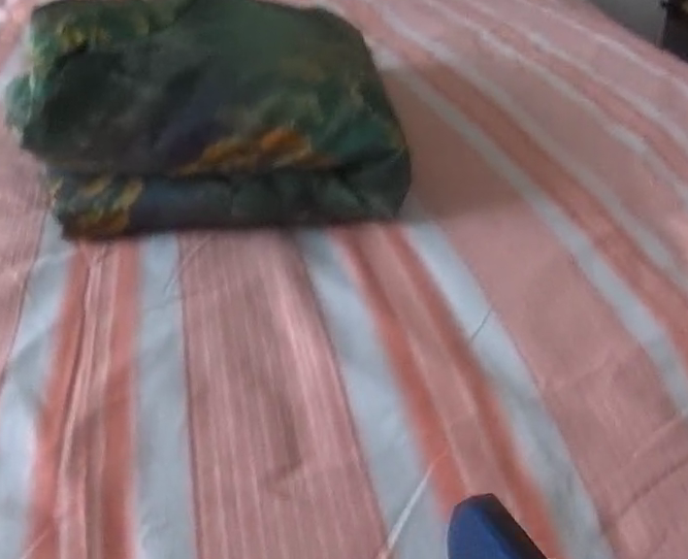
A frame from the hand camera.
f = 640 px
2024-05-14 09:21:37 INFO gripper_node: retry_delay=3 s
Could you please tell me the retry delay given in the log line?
The retry delay is 3 s.
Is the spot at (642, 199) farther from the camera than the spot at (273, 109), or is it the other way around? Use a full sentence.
Between the spot at (642, 199) and the spot at (273, 109), the greater distance from the camera belongs to the spot at (642, 199).
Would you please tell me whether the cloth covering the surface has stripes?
Yes, the cloth covering the surface has stripes.
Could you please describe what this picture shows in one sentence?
A folded dark green patterned fabric item rests on a pink, orange and pale blue striped cloth, with the tip of a blue object visible at the bottom edge.
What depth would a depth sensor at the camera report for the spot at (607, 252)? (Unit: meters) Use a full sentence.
The spot at (607, 252) has a depth from the camera of 0.477 m.
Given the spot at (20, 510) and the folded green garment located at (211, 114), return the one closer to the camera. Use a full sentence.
Weighing the spot at (20, 510) against the folded green garment located at (211, 114) for camera distance, the nearer is the spot at (20, 510).
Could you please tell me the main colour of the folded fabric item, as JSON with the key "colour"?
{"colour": "green"}
